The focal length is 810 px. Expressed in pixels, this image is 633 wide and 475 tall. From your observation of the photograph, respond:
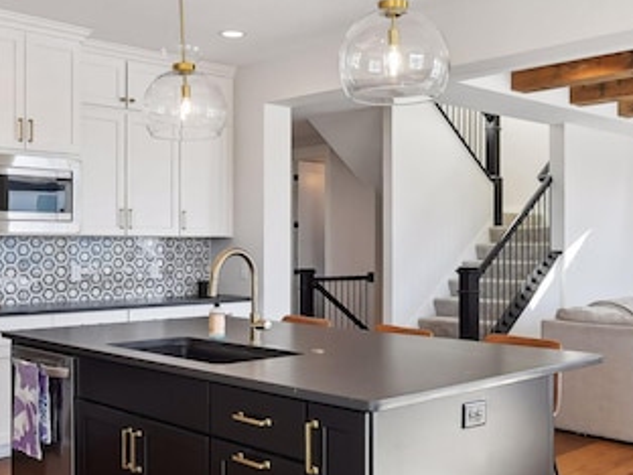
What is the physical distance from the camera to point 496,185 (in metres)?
8.65

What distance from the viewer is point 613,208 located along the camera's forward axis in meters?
8.29

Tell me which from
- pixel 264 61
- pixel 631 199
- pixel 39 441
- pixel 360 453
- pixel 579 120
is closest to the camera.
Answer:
pixel 360 453

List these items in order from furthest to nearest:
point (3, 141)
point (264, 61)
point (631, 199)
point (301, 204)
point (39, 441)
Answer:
point (301, 204) → point (631, 199) → point (264, 61) → point (3, 141) → point (39, 441)

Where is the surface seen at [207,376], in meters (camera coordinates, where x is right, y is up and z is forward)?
(-0.34, -0.44, 2.53)

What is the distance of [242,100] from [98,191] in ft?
4.51

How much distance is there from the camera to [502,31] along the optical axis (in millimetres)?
4394

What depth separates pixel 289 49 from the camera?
5.63m

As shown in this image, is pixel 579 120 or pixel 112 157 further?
pixel 579 120

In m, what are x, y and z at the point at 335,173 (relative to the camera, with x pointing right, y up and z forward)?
(0.22, 0.72, 9.19)

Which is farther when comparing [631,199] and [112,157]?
[631,199]

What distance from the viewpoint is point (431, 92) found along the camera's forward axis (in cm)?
280

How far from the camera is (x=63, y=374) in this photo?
331 centimetres

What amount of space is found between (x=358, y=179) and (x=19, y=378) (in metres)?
5.70

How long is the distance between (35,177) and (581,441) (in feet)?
12.5

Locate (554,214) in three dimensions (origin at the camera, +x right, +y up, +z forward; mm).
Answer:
(2227, 216, 7481)

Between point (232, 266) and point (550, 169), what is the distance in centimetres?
323

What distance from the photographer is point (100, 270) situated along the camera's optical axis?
579cm

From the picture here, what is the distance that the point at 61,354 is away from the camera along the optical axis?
11.0ft

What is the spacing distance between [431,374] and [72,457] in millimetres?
1675

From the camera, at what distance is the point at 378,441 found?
2.15 meters

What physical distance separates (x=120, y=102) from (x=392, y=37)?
3367 millimetres
